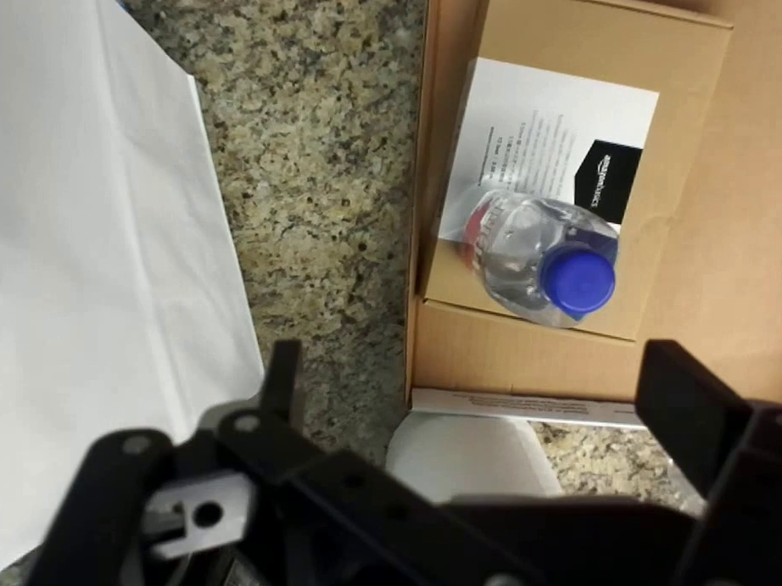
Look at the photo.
Q1. Relative to the blue cap near x=576, y=270, tell me if the white paper bag near x=33, y=325 is right or left in the image.
A1. left

Q2. Can you confirm whether the blue cap near x=576, y=270 is wider than 21 millimetres?
A2. yep

